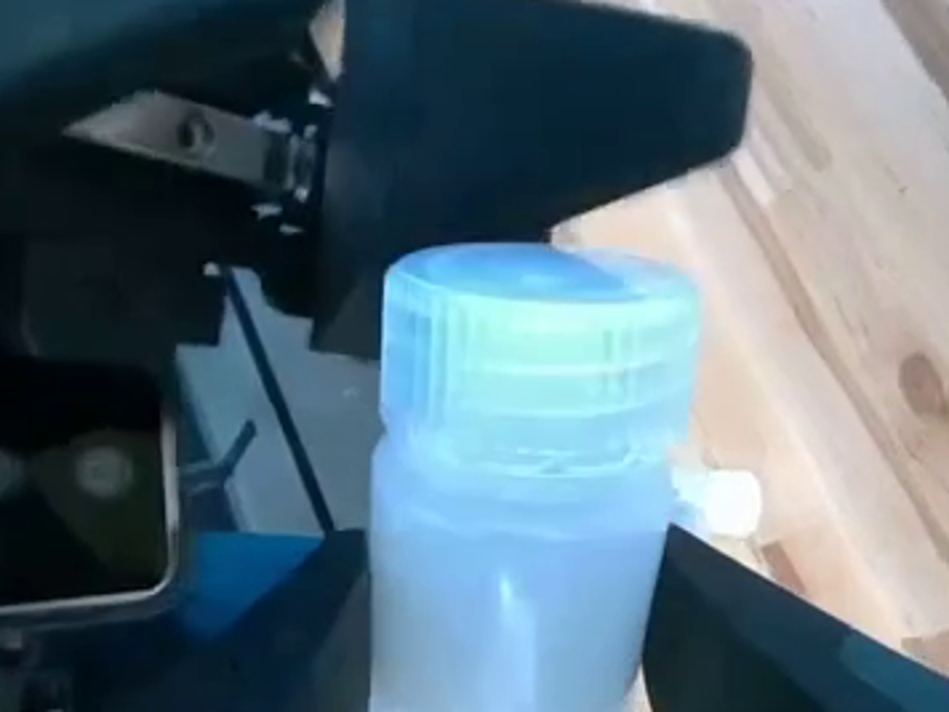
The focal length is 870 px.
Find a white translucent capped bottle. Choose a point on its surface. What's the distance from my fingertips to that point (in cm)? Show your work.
Where the fingertips would meet: at (511, 562), depth ≈ 10.9 cm
White translucent capped bottle: at (523, 521), depth ≈ 8.8 cm
Forward = object depth - fingertip depth = 8.8 - 10.9 = -2.1 cm
Right of the fingertips ≈ -0.1 cm
Down from the fingertips ≈ -0.8 cm
Distance = √(forward² + right² + down²) = √((-2.1)² + (-0.1)² + (-0.8)²) = 2.2 cm
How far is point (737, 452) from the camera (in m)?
0.447
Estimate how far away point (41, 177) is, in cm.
9.7
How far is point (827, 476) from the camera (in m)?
0.413
